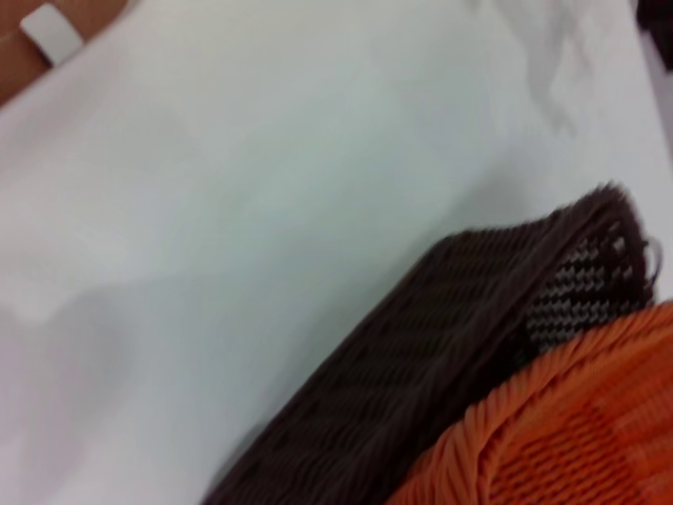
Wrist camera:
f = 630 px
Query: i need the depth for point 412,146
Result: 0.34 m
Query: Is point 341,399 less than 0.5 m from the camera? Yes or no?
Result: yes
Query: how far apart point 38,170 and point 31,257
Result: 0.03 m
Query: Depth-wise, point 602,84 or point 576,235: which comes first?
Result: point 576,235
